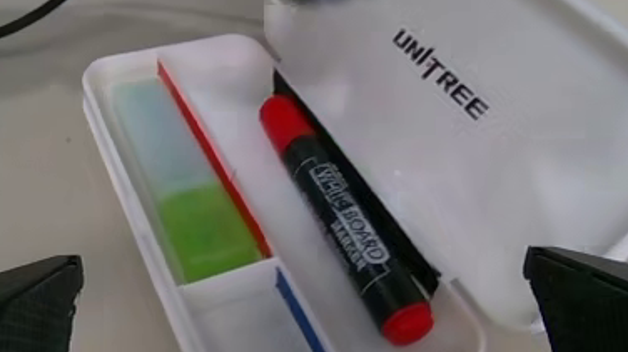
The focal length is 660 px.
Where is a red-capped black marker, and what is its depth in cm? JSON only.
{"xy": [400, 309], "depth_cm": 19.0}
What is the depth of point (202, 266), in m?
0.20
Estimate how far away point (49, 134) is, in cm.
26.8
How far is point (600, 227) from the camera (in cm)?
16.5
